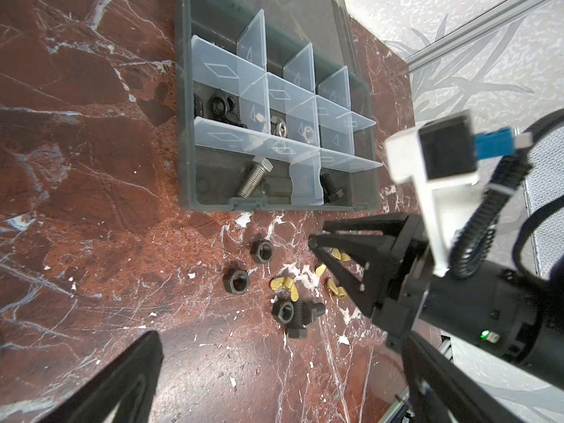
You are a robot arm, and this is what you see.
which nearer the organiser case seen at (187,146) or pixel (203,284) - the organiser case seen at (187,146)
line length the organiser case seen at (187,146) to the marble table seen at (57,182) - 94 mm
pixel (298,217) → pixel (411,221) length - 157 mm
